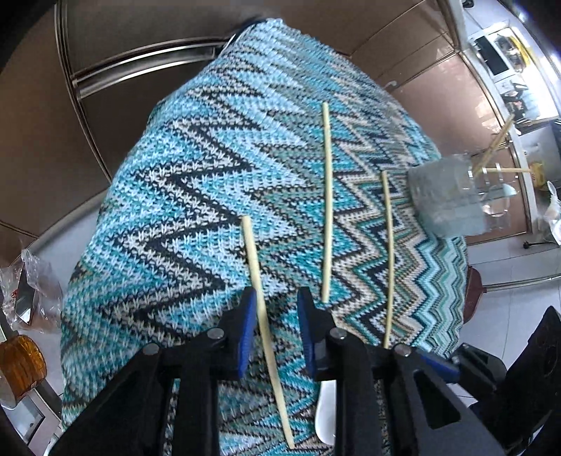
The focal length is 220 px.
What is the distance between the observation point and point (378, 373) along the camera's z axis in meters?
0.07

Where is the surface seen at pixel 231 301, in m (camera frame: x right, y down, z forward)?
(-0.028, 0.039, 0.123)

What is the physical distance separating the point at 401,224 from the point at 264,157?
6.82 inches

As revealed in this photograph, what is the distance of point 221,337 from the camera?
0.08 m

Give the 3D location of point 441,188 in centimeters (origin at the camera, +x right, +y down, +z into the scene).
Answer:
(19.5, -5.7, 19.6)

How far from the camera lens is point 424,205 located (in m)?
0.23

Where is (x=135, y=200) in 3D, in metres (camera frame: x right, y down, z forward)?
(-0.083, -0.021, 0.105)

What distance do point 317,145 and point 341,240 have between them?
86 mm

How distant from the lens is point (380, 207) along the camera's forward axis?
20.4 cm

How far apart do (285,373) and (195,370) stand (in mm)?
94

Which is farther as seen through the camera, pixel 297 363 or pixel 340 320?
pixel 340 320

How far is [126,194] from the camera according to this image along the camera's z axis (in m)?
0.10

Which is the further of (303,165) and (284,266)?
(303,165)

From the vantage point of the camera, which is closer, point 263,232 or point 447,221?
point 263,232

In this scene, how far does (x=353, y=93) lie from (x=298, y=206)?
0.20 meters

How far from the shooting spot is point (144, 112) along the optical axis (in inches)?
9.82

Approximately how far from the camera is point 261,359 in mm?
125

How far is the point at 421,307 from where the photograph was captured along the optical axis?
223 mm

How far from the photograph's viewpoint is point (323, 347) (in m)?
0.08

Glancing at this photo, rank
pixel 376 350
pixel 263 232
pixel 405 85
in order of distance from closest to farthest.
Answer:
1. pixel 376 350
2. pixel 263 232
3. pixel 405 85

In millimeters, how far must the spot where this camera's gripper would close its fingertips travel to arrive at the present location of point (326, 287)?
42

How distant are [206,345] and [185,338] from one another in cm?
4.6

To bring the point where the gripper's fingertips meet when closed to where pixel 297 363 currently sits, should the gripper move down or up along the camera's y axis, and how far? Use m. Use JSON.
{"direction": "down", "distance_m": 0.057}

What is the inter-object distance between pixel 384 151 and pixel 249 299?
237 millimetres

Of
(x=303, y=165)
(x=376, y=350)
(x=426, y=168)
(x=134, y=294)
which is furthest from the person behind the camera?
(x=426, y=168)

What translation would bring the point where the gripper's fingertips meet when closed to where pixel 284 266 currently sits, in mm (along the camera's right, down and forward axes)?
(5, -15, 13)

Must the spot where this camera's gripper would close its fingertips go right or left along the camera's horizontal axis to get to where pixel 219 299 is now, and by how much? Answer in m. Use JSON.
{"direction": "left", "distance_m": 0.034}
